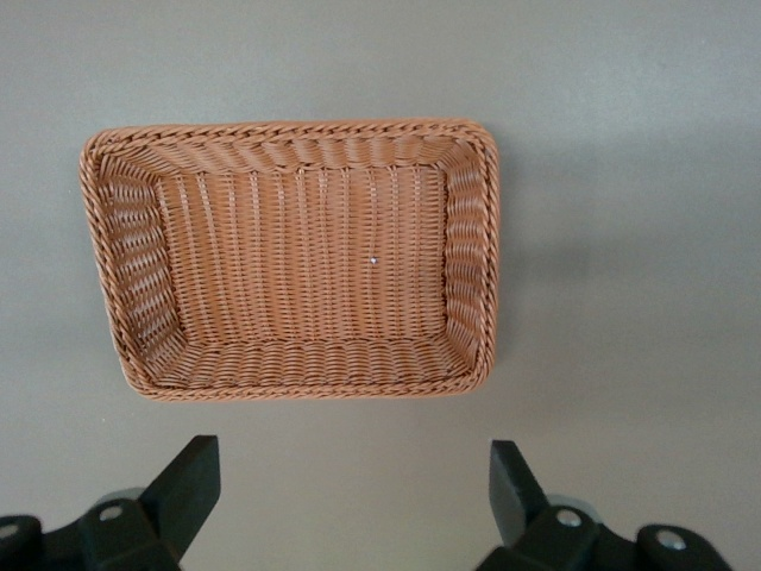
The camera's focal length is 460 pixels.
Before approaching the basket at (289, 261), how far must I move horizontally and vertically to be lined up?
3.3 in to the left; 2.6 in up.
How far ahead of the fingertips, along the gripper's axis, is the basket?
11.7 in.
